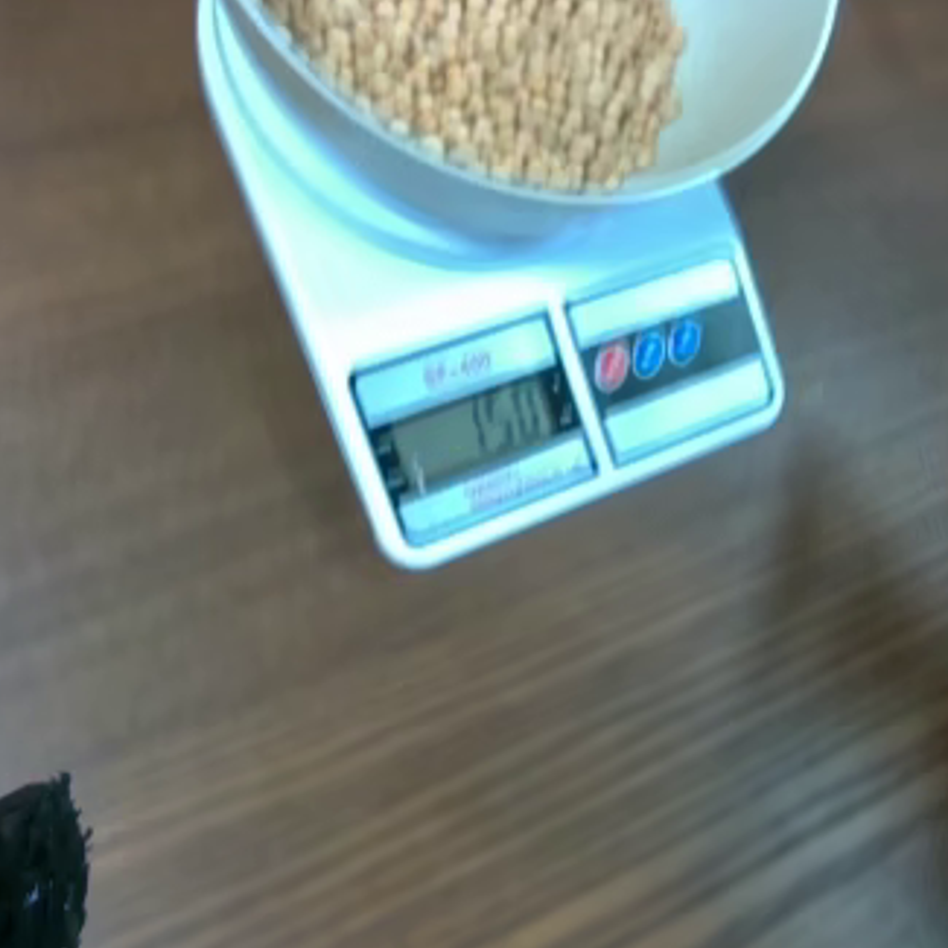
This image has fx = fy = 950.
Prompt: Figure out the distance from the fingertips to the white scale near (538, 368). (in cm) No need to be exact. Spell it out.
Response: twenty-two centimetres

